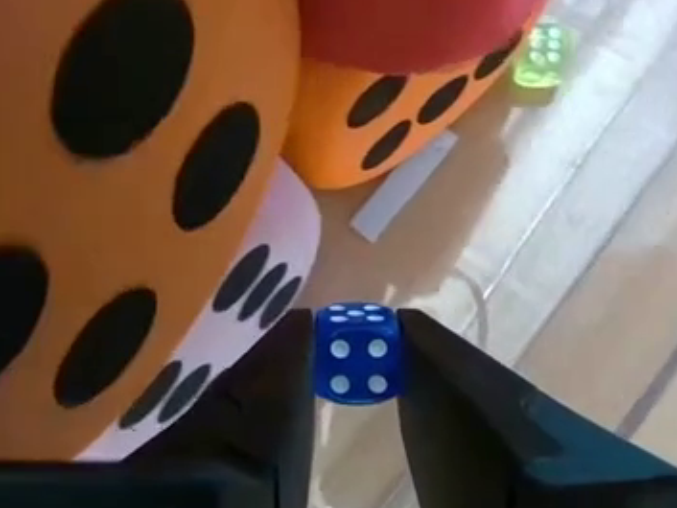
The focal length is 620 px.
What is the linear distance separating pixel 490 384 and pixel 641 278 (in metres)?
0.120

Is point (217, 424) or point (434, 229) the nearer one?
point (217, 424)

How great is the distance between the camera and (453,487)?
0.078 m

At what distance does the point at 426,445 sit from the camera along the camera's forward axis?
0.088 metres

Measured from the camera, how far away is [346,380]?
3.93 inches

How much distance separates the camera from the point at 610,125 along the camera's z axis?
0.188 meters

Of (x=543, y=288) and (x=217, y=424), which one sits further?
(x=543, y=288)

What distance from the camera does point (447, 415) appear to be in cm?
7.9

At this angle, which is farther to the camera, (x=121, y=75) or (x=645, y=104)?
(x=645, y=104)

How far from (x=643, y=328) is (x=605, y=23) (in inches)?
3.66

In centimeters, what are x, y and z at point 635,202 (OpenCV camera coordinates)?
(8.4, -1.5, 18.3)

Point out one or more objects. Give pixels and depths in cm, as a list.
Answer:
- tiny blue die (355, 353): 10.0 cm

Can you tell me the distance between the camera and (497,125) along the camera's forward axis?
0.626 feet

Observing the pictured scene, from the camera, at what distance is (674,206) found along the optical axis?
0.595 feet

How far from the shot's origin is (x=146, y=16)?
2.33 inches

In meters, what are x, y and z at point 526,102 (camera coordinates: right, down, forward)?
(0.057, -0.046, 0.191)

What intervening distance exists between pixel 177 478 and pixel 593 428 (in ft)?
0.162

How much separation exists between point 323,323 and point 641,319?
114mm
